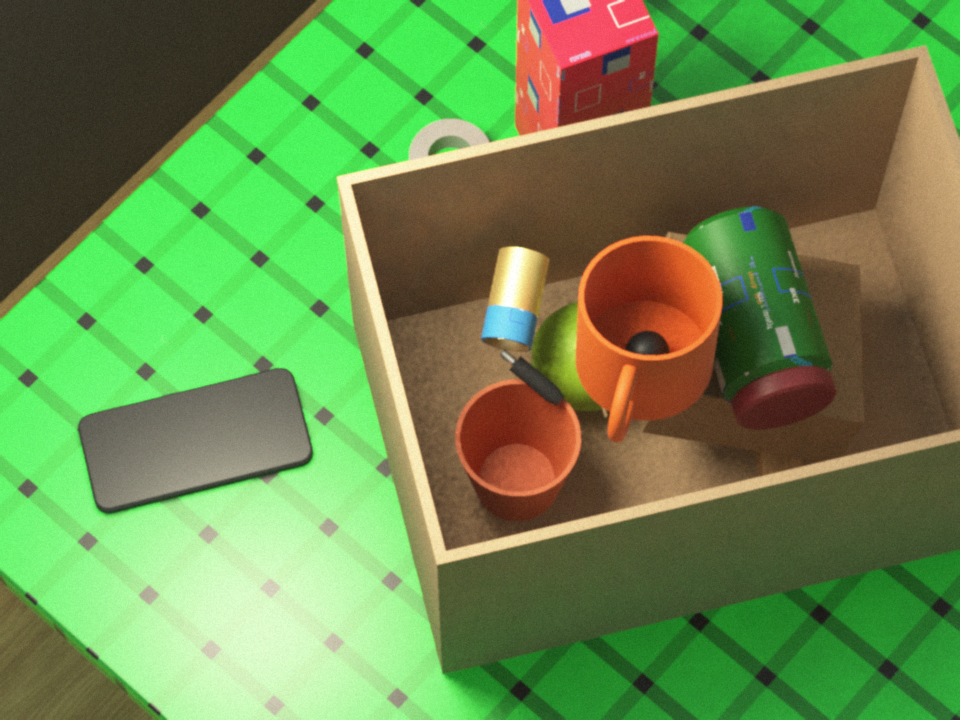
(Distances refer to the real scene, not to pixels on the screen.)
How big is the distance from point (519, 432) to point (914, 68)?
0.35 m

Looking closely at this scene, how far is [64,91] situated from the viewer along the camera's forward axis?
245.1 centimetres

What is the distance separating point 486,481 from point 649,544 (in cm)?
21.1

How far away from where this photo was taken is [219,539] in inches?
74.56

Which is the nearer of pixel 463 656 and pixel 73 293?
pixel 463 656

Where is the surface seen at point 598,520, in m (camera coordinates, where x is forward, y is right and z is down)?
(1.665, 0.069, 0.094)

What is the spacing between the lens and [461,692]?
185.2cm

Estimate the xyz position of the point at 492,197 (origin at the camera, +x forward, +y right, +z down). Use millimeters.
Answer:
(1818, 8, -104)

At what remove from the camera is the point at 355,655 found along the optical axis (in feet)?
6.11

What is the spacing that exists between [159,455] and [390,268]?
7.95 inches

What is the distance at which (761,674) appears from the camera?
6.092ft

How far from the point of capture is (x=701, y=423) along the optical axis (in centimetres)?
184.3

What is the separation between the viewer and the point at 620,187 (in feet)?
6.08

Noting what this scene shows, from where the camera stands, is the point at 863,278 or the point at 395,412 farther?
the point at 863,278

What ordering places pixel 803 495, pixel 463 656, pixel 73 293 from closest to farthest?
pixel 803 495, pixel 463 656, pixel 73 293

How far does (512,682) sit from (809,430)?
0.832 feet

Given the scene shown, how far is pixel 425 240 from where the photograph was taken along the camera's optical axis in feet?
6.07
